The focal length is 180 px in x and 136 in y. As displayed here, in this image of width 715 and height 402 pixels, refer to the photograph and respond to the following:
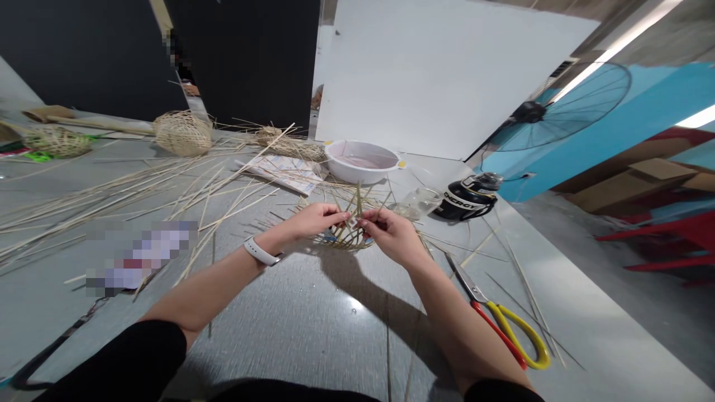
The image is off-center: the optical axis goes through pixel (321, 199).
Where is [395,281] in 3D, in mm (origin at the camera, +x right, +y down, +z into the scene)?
(155, 227, 367)

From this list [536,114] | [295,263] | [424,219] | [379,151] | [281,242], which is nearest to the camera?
[281,242]

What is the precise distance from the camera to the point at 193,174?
1.862ft

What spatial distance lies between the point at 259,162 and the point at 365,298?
62.6cm

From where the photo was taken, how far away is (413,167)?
0.865m

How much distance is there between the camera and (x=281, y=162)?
68.4 centimetres

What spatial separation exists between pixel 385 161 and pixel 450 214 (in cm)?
34.4

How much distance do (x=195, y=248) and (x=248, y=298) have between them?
0.179 meters

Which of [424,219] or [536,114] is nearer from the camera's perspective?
[424,219]

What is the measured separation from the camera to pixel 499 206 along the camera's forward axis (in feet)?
2.154

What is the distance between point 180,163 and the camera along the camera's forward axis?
62.1 cm

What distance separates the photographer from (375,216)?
0.293m

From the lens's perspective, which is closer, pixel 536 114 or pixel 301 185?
pixel 301 185

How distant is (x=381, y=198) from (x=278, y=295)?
0.455 m

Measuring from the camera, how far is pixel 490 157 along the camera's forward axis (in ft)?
6.184

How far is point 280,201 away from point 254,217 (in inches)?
3.76

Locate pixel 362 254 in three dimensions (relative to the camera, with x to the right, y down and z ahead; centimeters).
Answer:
(9.4, 16.8, 40.7)

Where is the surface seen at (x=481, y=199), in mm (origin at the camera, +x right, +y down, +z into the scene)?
(421, 0, 461)

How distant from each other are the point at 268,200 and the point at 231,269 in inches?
11.97

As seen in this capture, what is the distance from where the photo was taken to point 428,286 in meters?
0.233

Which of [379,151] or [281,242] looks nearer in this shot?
[281,242]

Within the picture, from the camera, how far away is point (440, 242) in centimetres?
46.6

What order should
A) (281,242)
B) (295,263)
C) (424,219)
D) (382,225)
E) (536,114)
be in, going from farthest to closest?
(536,114), (424,219), (295,263), (382,225), (281,242)
